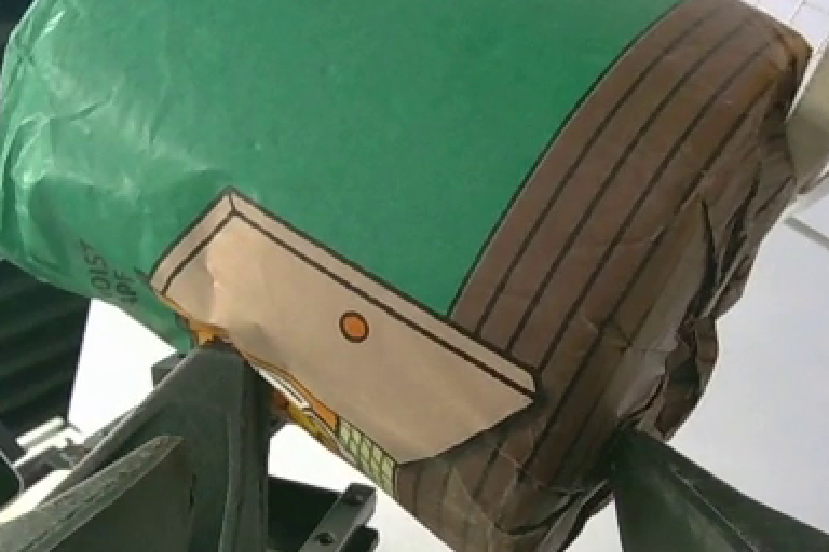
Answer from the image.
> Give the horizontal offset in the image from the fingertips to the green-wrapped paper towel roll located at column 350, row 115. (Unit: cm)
left: 0.6
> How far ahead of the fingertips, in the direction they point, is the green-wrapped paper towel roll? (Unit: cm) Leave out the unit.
2.5
